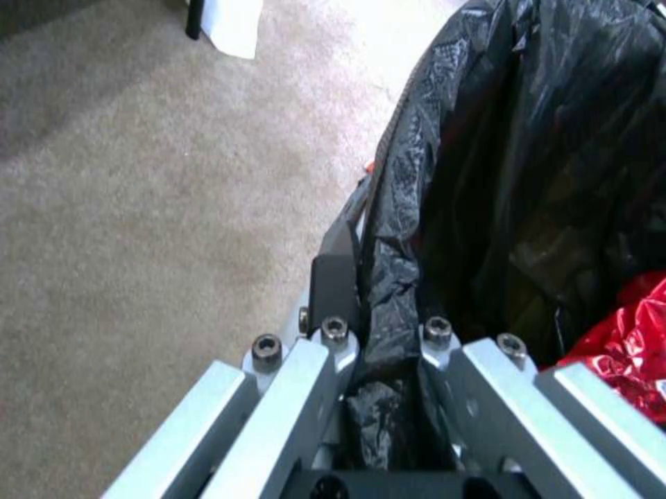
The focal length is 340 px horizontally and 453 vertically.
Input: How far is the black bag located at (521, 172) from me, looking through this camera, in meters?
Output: I'd say 0.186 m.
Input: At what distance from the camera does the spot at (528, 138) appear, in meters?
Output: It's roughly 0.173 m from the lens.
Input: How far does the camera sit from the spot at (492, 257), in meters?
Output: 0.210 m, roughly.
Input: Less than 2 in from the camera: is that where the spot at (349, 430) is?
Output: No.
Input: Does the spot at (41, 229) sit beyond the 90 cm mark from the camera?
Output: No.
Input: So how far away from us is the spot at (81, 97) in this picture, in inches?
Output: That's 19.9 in.
